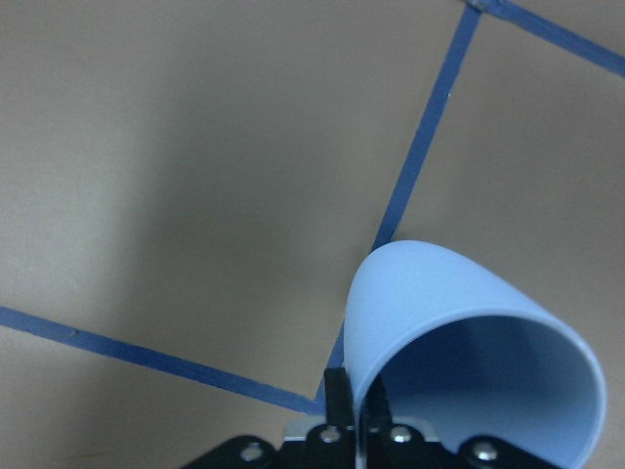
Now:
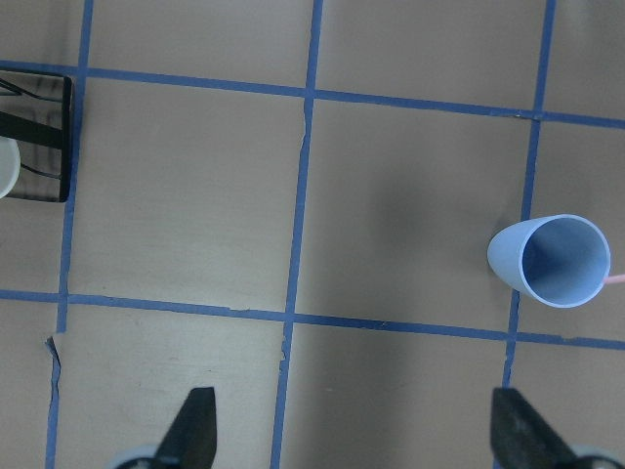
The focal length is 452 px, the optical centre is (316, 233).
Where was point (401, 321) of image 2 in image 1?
[112, 339]
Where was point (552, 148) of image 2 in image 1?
[492, 75]
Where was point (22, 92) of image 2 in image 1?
out of view
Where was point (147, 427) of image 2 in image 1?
out of view
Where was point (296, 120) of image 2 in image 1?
out of view
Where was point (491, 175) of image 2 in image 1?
[361, 95]
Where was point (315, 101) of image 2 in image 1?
out of view
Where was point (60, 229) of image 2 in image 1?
out of view
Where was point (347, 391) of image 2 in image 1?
out of view
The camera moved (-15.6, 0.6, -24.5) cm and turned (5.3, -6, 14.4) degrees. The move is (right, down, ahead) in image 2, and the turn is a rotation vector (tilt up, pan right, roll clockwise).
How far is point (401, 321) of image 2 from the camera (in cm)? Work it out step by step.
In image 1: (112, 339)
Lens distortion: small
Without the rotation = (112, 339) rotated by (-5.3, 6, -14.4) degrees = (198, 421)
Parallax in x = 198 - 401 = -203 px
Pixels from centre = 198 - 316 = -118 px
Depth = (focal length * move right - pixels from centre * move ahead) / parallax = (452 * (-15.6) - (-118) * (-24.5)) / (-203) = (-7051.2 - 2891) / (-203) = -9942.2 / (-203) = 49.0 cm
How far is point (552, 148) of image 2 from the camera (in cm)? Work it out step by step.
In image 1: (492, 75)
Lens distortion: small
Without the rotation = (492, 75) rotated by (-5.3, 6, -14.4) degrees = (501, 70)
Parallax in y = 70 - 148 = -78 px
Pixels from centre = 70 - 233 = -163 px
Depth = (focal length * move down - pixels from centre * move ahead) / parallax = (452 * 0.6 - (-163) * (-24.5)) / (-78) = (271.2 - 3993.5) / (-78) = -3722.3 / (-78) = 47.7 cm
